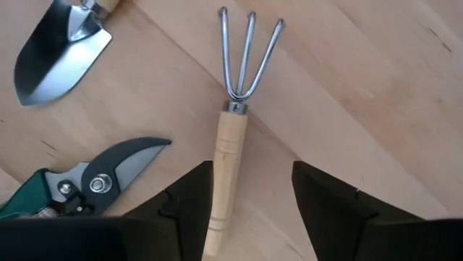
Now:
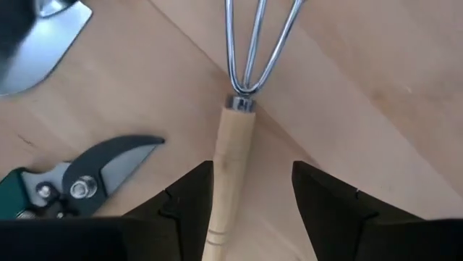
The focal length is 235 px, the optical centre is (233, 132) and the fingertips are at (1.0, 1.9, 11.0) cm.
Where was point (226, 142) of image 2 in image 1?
[224, 139]
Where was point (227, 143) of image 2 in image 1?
[225, 139]
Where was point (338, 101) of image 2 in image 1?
[315, 106]
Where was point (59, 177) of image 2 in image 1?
[78, 176]
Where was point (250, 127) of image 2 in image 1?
[244, 126]
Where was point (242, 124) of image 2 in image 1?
[237, 123]
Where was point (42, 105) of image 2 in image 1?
[65, 114]
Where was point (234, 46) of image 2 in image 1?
[229, 61]
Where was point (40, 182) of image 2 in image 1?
[61, 180]
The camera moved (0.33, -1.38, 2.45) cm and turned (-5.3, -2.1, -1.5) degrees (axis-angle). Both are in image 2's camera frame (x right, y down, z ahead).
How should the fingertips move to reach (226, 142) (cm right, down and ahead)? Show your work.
Match in image 1: (224, 139)
Lens distortion: small
With the camera's turn undone = (224, 139) rotated by (5.3, 2.1, 1.5) degrees = (233, 117)
Disparity in y = 117 - 142 = -25 px
Pixels from centre = 117 - 132 = -15 px
Depth = (focal length * move down - pixels from centre * move ahead) / disparity = (235 * (-1.38) - (-15) * 2.45) / (-25) = (-324.3 - (-36.75)) / (-25) = -287.55 / (-25) = 11.5 cm
Right of the camera = (x - centre x) * depth / focal length = (226 - 233) * 11.5 / 235 = -0.3 cm
Down from the camera = (y - centre y) * depth / focal length = (142 - 132) * 11.5 / 235 = 0.5 cm
Offset = (right, down, depth) - fingertips = (-0.3, 0.5, 11.5) - (1.0, 1.9, 11.0) = (-1.3, -1.4, 0.5) cm
If I closed now, would that point be between the fingertips? maybe
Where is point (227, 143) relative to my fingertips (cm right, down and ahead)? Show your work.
Match in image 1: (225, 139)
Lens distortion: small
With the camera's turn undone = (225, 139) rotated by (5.3, 2.1, 1.5) degrees = (234, 117)
Disparity in y = 117 - 143 = -26 px
Pixels from centre = 117 - 132 = -15 px
Depth = (focal length * move down - pixels from centre * move ahead) / disparity = (235 * (-1.38) - (-15) * 2.45) / (-26) = (-324.3 - (-36.75)) / (-26) = -287.55 / (-26) = 11.1 cm
Right of the camera = (x - centre x) * depth / focal length = (227 - 233) * 11.1 / 235 = -0.3 cm
Down from the camera = (y - centre y) * depth / focal length = (143 - 132) * 11.1 / 235 = 0.5 cm
Offset = (right, down, depth) - fingertips = (-0.3, 0.5, 11.1) - (1.0, 1.9, 11.0) = (-1.3, -1.4, 0.1) cm
If I closed now, would that point be between the fingertips? maybe
